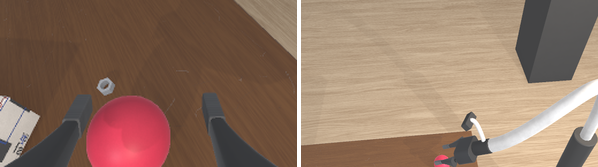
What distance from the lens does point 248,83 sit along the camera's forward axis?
0.215 metres

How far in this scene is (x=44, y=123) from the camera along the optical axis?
0.843ft

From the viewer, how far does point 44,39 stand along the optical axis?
0.311 meters

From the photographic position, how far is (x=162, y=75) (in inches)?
9.56
